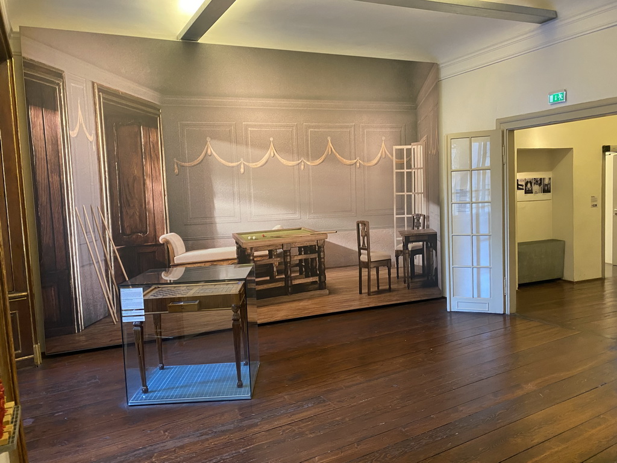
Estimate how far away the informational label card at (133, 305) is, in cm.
335.7
